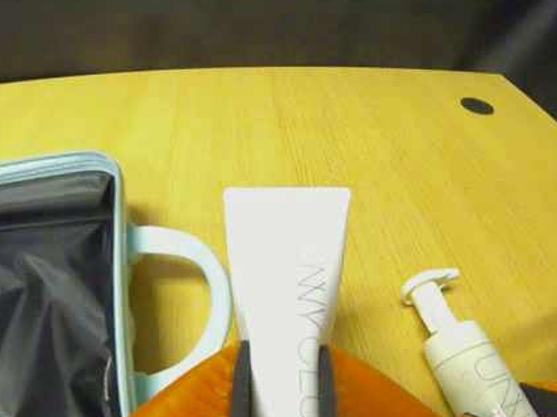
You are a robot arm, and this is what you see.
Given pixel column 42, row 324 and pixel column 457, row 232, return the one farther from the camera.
Pixel column 457, row 232

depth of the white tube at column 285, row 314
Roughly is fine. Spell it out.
One hundred forty-one millimetres

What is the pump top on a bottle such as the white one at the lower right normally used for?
Dispensing the bottle's contents

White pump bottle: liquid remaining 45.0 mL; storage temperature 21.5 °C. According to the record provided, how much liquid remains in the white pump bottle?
The white pump bottle has 45.0 mL of liquid remaining.

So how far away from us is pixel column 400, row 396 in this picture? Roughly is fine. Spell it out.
One hundred six millimetres

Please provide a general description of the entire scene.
The photo shows a light wooden table seen from a camera mounted near a gripper, whose orange fingers are visible at the bottom edge. A white, tapered item with lettering stands in the centre, and a white bottle with a pump top lies at the lower right. On the left is a black item with a pale blue rim and a pale blue handle.

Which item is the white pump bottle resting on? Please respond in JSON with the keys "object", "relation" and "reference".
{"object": "white pump bottle", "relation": "on", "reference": "light wooden table"}

